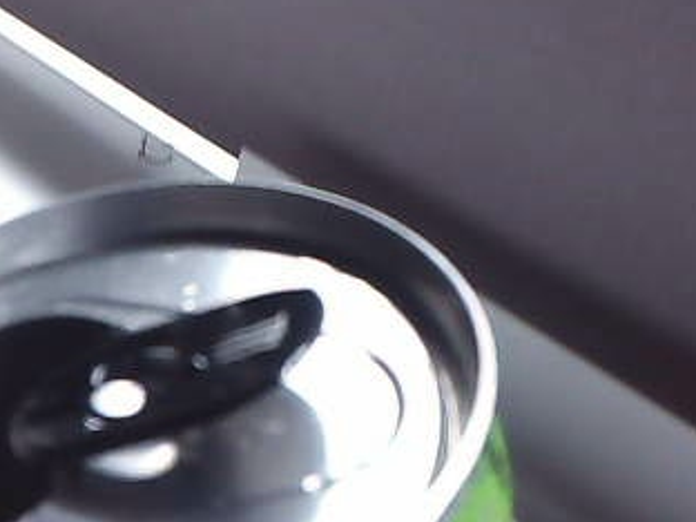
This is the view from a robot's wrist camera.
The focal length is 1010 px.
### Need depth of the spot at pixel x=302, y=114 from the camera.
Its depth is about 50.5 centimetres.

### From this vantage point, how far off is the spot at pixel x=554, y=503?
Approximately 40.9 centimetres.

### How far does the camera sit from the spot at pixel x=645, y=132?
Around 39.3 centimetres.

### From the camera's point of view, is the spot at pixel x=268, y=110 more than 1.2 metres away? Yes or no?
no

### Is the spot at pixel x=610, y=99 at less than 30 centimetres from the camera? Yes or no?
no

